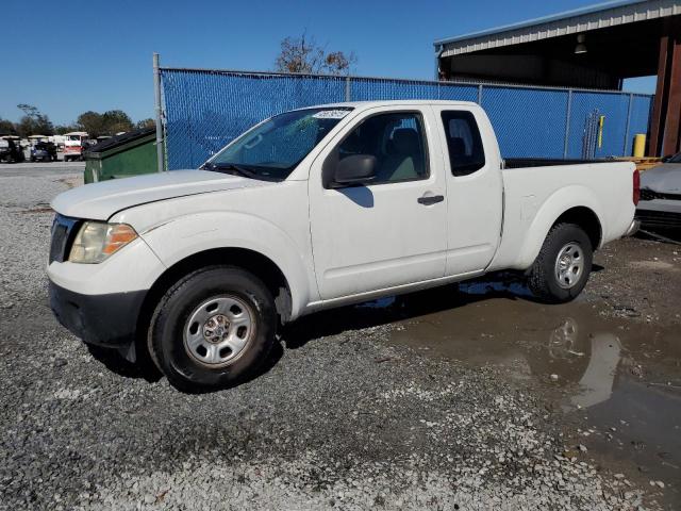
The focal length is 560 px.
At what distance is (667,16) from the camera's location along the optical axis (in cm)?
1274

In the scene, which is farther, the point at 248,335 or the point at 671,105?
the point at 671,105

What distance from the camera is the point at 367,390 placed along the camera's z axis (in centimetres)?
362

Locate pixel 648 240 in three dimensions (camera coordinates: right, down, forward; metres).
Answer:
(4.74, -0.24, 8.68)

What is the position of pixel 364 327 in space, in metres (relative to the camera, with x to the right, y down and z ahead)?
(0.20, 0.61, 4.82)

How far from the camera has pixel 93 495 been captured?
259 centimetres

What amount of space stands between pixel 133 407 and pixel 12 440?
64 cm

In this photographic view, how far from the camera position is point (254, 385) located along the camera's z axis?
12.1 feet

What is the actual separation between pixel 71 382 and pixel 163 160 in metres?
5.52

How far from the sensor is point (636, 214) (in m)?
8.44

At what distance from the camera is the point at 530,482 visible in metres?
2.68

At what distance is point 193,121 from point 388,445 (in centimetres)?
699

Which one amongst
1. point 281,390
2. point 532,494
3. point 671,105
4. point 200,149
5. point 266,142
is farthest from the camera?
point 671,105

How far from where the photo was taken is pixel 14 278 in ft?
20.6

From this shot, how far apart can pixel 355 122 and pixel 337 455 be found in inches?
89.7

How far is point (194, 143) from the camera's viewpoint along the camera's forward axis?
877 cm

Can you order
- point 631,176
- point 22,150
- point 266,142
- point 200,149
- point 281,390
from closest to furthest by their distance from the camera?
point 281,390 → point 266,142 → point 631,176 → point 200,149 → point 22,150

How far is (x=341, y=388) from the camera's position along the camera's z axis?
3.66 meters

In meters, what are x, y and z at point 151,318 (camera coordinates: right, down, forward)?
(-1.13, 0.38, 3.37)

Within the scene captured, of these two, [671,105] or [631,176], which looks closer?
[631,176]

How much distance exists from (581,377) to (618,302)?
199 cm

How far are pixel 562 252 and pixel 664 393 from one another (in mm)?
1894

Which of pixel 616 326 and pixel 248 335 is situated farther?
pixel 616 326
